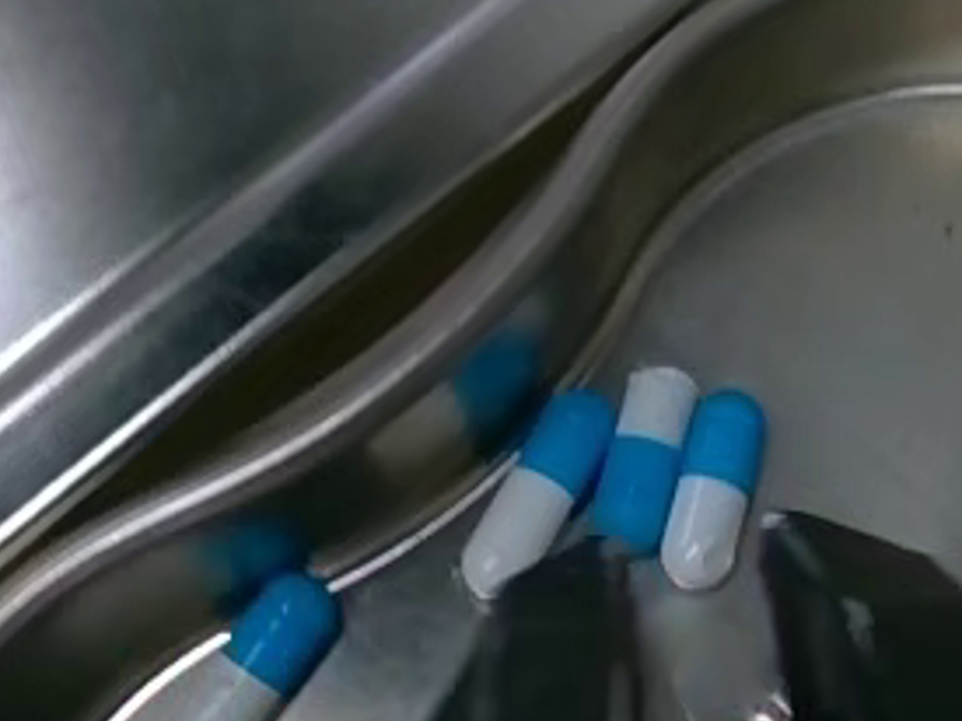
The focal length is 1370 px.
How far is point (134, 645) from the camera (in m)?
0.125
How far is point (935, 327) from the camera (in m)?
0.141
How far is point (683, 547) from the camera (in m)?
0.133
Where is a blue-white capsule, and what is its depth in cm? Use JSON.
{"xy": [725, 442], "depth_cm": 13.4}
